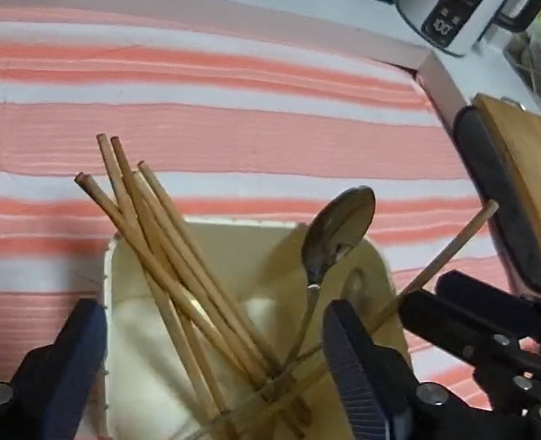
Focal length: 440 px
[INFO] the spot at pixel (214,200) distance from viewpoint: 383 mm
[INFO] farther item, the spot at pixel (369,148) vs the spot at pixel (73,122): The spot at pixel (369,148)
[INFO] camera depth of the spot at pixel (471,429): 74 mm
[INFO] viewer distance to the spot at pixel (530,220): 464 mm
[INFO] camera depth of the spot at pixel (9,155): 324 mm
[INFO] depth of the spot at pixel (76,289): 298 mm
